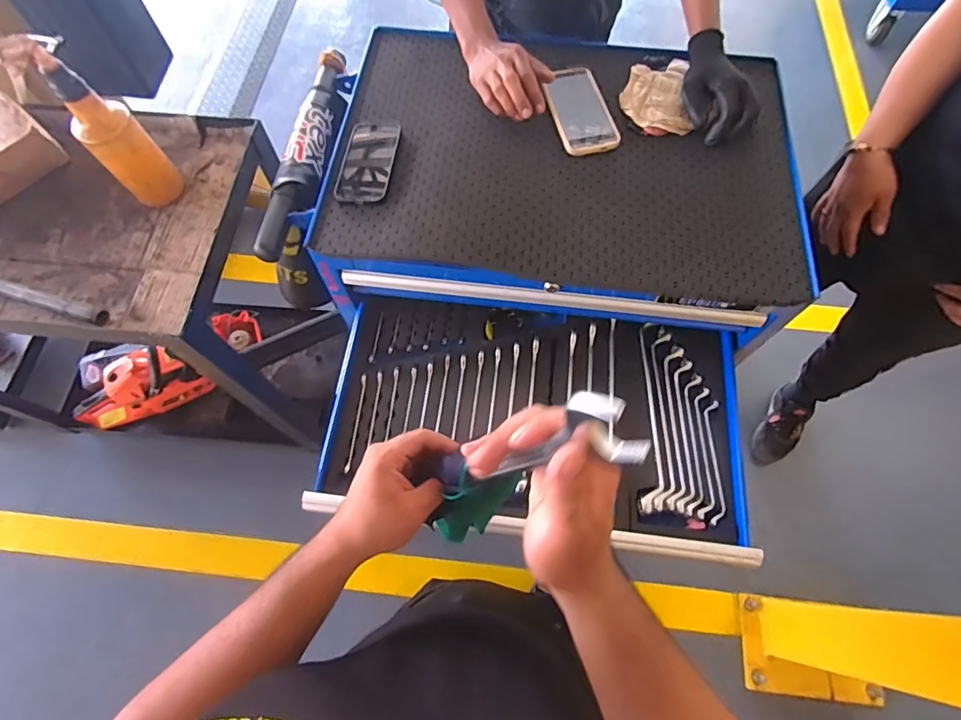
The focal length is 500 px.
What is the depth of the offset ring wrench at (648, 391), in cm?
74.5
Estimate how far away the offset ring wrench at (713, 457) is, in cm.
72.4
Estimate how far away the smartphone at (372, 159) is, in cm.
72.9
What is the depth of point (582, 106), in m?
0.76
